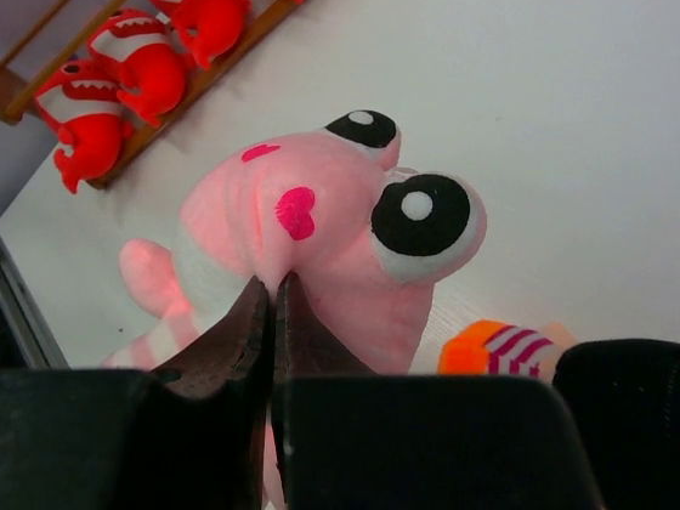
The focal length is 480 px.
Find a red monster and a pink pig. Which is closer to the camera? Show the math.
Red monster: at (77, 102), depth ≈ 64.2 cm
Pink pig: at (317, 205), depth ≈ 14.2 cm
Comparison: 14.2 < 64.2
Closer: pink pig
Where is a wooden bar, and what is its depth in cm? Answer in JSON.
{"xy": [20, 102], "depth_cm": 60.7}
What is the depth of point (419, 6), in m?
0.55
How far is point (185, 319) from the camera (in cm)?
18.0
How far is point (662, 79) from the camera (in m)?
0.39
